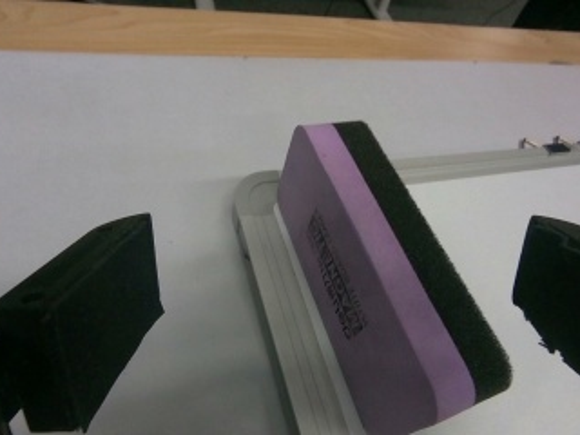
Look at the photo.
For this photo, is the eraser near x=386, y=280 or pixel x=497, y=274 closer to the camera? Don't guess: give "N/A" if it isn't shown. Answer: Of the eraser near x=386, y=280 and pixel x=497, y=274, the lower depth value goes to the eraser near x=386, y=280.
